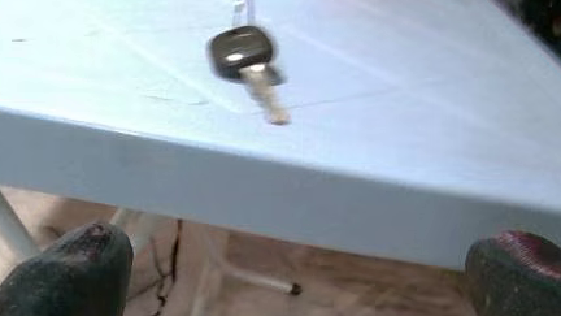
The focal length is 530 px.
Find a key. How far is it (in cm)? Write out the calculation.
Pixel: (243, 51)
Edges: (225, 78), (274, 53)
Size in the image = √((274 - 225)² + (78 - 53)²) = 55 px
Actual size ≈ 3.0 cm
Distance from the camera = focal length × actual size / size in the image = 530 × 3.0 / 55 = 28.9 cm
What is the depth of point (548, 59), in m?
0.402
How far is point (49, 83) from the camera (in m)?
0.231
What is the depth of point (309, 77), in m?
0.284
